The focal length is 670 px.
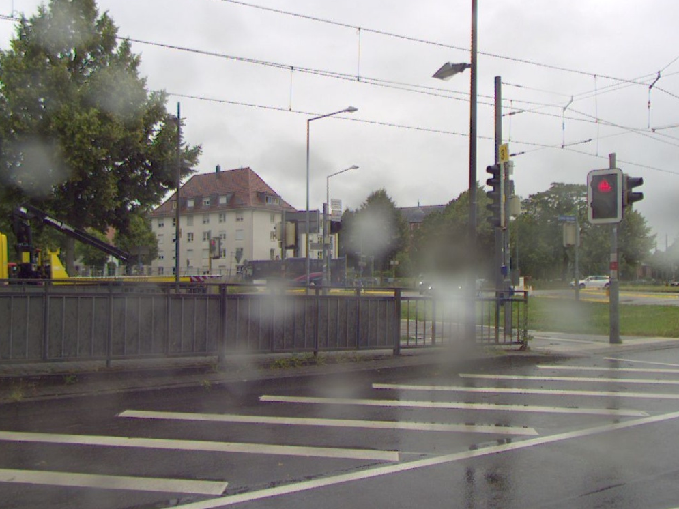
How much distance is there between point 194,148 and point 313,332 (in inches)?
938

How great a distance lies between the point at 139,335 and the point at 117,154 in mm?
26534

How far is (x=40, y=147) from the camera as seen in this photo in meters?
27.8

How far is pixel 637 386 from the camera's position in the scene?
26.7 ft

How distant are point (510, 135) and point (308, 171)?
7.42 metres

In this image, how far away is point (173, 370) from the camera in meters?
7.68

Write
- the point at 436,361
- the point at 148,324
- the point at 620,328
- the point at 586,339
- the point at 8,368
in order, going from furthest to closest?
1. the point at 620,328
2. the point at 586,339
3. the point at 436,361
4. the point at 148,324
5. the point at 8,368

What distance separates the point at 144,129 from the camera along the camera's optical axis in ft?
105

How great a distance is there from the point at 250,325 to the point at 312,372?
3.30ft

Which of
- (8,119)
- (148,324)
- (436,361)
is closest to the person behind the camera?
(148,324)

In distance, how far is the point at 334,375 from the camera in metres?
8.37

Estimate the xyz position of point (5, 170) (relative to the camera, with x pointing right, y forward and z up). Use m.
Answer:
(-15.20, 29.38, 3.65)

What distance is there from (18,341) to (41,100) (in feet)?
82.8

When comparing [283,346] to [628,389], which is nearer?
[628,389]

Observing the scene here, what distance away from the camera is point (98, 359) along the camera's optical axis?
736 centimetres

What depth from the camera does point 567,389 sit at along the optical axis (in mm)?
7916

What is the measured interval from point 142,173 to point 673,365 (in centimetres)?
2823

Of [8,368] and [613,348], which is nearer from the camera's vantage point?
[8,368]

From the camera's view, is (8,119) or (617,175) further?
(8,119)

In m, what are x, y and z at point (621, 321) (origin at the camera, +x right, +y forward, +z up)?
(6.40, 16.03, -1.48)

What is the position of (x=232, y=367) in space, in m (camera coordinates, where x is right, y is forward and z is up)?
(-1.33, 8.16, -1.33)

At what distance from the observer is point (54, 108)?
90.9 feet

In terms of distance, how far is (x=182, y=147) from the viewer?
31084 mm
